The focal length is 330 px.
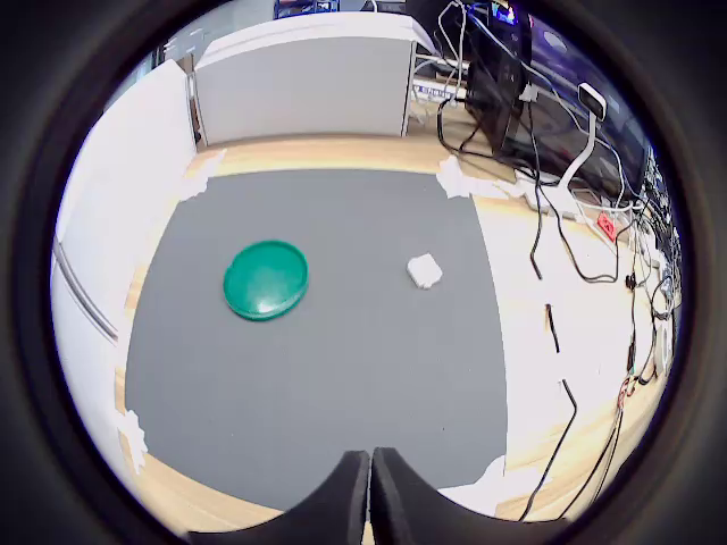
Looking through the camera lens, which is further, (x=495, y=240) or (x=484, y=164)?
(x=484, y=164)

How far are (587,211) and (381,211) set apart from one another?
36.0 cm

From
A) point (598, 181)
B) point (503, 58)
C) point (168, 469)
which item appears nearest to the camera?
point (168, 469)

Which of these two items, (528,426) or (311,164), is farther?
(311,164)

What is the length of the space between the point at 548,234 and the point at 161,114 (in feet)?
1.835

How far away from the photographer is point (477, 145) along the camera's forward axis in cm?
44.0

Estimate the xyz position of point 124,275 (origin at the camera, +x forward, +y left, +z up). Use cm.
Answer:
(26.9, 30.3, 0.8)

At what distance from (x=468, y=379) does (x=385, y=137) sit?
35.4 centimetres

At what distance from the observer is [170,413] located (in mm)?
212

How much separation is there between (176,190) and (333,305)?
1.047 feet

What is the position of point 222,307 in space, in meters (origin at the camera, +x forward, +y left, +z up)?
(0.277, 0.137, -0.024)

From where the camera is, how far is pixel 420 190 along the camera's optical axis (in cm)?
36.8

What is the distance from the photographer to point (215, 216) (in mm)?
341

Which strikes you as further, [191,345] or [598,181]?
[598,181]

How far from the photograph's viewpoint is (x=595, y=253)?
331 mm

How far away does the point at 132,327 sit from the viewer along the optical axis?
0.837ft

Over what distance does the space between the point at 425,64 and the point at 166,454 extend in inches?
37.67

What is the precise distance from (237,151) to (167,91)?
0.211 meters

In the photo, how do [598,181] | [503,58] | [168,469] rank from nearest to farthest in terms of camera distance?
[168,469], [503,58], [598,181]

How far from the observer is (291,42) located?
0.893 ft

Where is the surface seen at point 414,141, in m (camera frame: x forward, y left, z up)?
(0.432, -0.070, 0.208)

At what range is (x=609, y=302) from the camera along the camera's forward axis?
287mm

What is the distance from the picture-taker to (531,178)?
378mm
